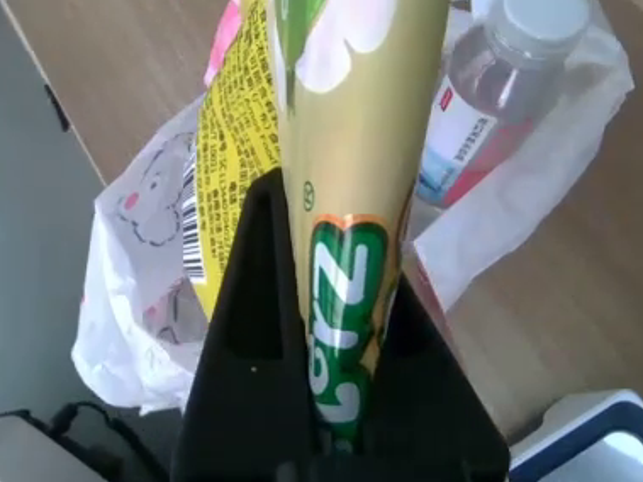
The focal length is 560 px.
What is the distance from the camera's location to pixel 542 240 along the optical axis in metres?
0.410

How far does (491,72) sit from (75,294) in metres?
0.985

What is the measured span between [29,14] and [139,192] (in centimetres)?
27.5

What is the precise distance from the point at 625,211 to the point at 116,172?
36.9cm

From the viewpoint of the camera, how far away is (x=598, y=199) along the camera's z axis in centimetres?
42.2

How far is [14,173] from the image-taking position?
107.7cm

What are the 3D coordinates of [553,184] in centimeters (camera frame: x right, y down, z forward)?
(10.4, -2.7, 26.8)

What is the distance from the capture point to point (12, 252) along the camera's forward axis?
1.030 meters

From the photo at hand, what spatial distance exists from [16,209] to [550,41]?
1.108 meters

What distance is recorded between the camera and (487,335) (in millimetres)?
382

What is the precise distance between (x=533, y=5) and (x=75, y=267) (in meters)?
1.014

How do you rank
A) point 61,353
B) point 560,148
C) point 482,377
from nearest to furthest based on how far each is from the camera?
point 560,148, point 482,377, point 61,353

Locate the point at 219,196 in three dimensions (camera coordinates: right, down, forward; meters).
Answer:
(-0.024, -0.010, 0.123)

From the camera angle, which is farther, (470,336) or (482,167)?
(470,336)

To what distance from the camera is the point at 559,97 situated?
238mm

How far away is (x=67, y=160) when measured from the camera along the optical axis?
1.095m

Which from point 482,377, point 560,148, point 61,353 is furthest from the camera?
point 61,353

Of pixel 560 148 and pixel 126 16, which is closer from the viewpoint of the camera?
pixel 560 148

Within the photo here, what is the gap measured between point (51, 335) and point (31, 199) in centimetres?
29.0

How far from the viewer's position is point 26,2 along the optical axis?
44.5 centimetres

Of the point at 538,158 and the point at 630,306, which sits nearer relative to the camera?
the point at 538,158

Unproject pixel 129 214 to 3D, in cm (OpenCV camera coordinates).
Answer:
(-10.5, -1.4, 28.9)

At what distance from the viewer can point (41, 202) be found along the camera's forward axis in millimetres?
1064
